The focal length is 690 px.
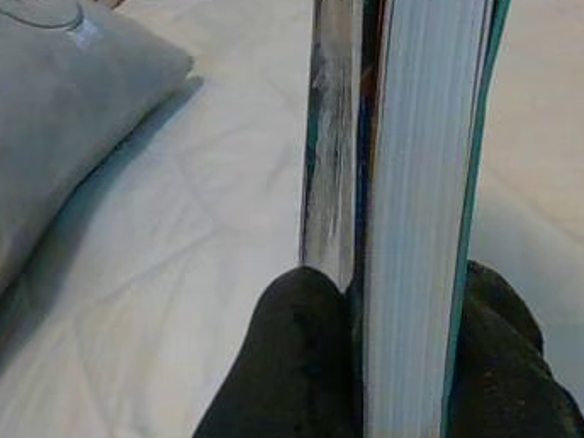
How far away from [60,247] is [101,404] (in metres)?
0.128

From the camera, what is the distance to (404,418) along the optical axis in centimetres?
6.5

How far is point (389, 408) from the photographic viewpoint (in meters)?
0.065

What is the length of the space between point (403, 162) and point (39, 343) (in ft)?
1.098

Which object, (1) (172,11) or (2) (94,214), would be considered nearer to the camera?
(2) (94,214)

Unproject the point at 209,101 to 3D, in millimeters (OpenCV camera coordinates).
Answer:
(-58, -84, 500)

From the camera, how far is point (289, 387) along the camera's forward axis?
2.54 inches

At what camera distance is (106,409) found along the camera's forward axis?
1.037 feet

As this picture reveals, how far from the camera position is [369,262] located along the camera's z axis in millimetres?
65

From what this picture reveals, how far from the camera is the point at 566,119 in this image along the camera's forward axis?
380 millimetres

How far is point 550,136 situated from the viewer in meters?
0.372

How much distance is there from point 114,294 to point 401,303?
1.067 feet

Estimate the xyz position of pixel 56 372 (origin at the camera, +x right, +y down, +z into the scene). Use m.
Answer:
(-0.115, 0.076, 0.341)

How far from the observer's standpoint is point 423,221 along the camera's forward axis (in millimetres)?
64

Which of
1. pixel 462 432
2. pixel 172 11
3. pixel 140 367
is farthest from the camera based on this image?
pixel 172 11

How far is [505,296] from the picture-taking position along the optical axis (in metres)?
0.082

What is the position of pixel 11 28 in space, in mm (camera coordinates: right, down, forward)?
(-152, -103, 382)

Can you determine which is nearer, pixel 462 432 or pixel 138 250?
pixel 462 432

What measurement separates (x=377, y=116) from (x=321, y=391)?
26mm

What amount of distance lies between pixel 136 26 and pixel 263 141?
0.120 meters

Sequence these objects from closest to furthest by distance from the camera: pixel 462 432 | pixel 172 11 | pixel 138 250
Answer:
pixel 462 432, pixel 138 250, pixel 172 11

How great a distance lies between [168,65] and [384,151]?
43.8 centimetres

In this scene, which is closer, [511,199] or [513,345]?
[513,345]
